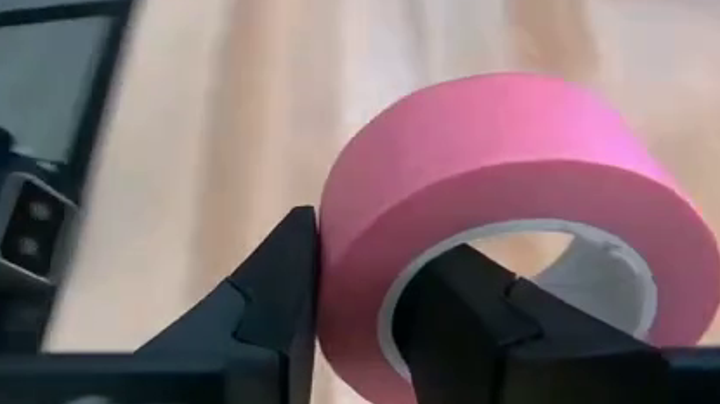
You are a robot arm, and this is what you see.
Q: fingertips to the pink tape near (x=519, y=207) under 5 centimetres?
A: yes
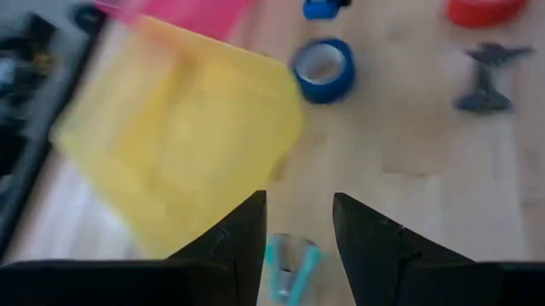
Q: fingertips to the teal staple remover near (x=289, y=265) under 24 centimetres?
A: yes
